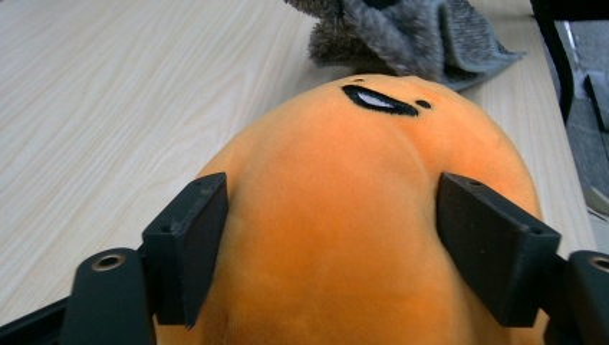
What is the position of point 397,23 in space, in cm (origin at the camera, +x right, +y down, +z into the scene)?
(6.0, -9.7, 20.2)

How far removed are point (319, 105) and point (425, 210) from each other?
49 mm

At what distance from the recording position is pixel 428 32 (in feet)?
0.659

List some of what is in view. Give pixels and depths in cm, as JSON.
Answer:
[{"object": "plush", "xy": [359, 216], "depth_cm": 8.8}]

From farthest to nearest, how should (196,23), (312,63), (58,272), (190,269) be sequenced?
(196,23) > (312,63) > (58,272) > (190,269)

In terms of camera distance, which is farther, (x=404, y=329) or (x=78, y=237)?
(x=78, y=237)

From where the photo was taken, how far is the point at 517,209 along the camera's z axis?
75 mm

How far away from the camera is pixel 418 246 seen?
87 mm

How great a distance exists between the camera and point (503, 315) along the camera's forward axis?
0.232ft

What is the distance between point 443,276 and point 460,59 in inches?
7.24

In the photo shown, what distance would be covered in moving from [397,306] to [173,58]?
283 millimetres

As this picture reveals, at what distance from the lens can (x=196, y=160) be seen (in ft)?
0.685

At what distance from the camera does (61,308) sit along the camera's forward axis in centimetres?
6.1

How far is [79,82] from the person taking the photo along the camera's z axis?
0.272 m

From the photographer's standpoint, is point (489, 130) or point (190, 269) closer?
point (190, 269)

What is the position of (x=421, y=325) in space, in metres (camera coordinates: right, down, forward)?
(0.030, 0.040, 0.080)

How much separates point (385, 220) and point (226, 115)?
0.174 m

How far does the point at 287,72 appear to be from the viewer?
0.841 ft
